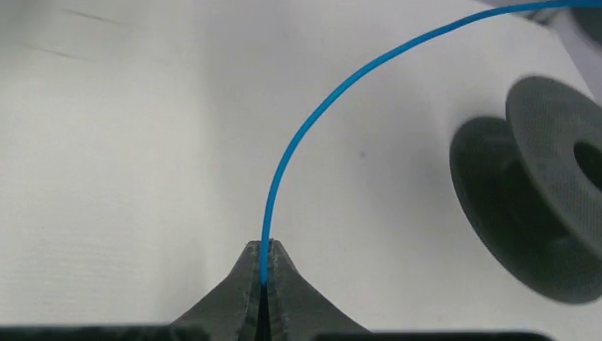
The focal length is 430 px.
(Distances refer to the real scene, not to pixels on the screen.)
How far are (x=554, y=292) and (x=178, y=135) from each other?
330mm

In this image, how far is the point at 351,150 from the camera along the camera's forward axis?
34.8 cm

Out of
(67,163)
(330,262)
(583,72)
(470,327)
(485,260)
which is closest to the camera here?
(67,163)

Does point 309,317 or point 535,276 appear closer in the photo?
point 309,317

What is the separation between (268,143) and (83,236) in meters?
0.142

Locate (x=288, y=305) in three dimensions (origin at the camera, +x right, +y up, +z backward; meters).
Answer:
(-0.003, -0.028, -0.087)

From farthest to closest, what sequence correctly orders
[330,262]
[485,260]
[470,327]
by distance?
[485,260]
[470,327]
[330,262]

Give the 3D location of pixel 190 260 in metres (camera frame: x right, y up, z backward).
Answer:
(-0.064, -0.052, -0.239)

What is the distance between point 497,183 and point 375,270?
0.558 ft

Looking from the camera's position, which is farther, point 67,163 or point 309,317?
point 67,163

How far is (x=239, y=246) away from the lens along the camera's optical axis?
0.847 feet

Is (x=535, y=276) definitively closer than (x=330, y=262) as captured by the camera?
No

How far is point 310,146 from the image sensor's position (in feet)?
1.082

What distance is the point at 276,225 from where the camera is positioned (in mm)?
279

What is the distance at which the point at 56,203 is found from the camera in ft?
0.725

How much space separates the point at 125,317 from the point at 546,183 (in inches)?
11.85

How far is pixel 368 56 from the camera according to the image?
0.428 m

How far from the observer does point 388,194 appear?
34.1 cm

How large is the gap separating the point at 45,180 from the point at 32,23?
0.119 metres

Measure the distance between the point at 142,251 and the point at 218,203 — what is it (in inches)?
2.26

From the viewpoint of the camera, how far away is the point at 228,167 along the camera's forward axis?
285 mm

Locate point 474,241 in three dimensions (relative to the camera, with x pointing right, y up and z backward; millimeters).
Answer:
(142, -59, -359)

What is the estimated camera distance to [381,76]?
0.419m
